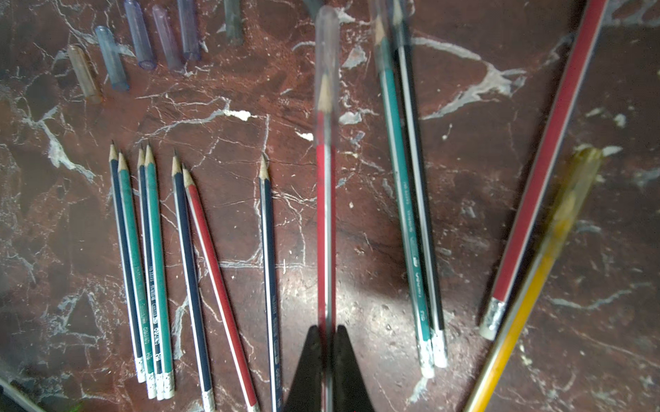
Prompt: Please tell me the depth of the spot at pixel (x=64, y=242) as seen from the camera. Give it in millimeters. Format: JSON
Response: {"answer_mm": 217}

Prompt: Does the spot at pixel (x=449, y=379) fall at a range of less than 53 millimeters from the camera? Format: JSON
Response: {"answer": false}

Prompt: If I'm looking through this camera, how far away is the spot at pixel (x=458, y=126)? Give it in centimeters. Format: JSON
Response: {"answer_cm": 12.4}

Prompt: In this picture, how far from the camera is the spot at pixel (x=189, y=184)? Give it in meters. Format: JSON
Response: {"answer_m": 0.167}

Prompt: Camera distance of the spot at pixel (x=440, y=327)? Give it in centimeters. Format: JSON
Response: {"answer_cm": 12.6}

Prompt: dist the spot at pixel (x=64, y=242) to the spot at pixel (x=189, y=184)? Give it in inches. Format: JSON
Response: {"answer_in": 6.5}

